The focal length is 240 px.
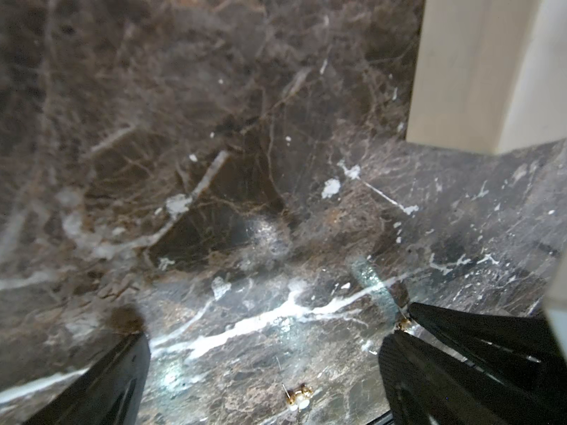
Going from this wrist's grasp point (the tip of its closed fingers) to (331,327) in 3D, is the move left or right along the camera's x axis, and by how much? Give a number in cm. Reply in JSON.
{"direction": "right", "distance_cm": 3.7}

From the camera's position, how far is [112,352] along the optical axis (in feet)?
0.246

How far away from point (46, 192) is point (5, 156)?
0.012 m

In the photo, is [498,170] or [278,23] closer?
[278,23]

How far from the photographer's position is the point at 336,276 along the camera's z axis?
13.0 cm

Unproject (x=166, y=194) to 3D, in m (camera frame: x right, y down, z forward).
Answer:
(-0.040, -0.006, 0.078)

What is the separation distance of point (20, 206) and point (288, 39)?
94mm

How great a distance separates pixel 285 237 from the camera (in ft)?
0.348

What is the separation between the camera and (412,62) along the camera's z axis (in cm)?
10.2

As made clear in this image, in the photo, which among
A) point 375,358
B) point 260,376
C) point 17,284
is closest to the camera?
point 17,284

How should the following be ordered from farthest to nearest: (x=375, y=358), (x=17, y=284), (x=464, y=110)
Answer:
(x=375, y=358)
(x=464, y=110)
(x=17, y=284)

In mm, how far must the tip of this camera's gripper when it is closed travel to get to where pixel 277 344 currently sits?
39

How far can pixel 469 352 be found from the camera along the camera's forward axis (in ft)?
0.511

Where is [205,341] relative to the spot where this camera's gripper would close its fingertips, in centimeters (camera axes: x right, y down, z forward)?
(-2.8, 0.6, 1.3)

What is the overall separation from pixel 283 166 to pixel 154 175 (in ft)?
0.153

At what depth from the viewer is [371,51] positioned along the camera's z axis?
0.093 m

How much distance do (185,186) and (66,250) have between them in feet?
0.138

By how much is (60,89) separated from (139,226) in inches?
1.63

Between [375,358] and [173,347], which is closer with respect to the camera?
[173,347]

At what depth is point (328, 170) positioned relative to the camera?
104 millimetres

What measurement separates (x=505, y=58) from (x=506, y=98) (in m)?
0.011

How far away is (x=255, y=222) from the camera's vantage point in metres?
0.097

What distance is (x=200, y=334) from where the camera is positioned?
0.105 meters

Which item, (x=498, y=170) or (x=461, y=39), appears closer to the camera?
(x=461, y=39)

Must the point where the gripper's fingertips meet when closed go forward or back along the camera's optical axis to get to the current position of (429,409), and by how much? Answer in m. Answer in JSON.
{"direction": "back", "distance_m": 0.022}

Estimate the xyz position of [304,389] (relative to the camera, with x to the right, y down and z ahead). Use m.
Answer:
(0.013, 0.106, 0.155)

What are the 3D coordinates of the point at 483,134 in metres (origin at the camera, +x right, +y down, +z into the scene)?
(0.066, -0.025, 0.086)
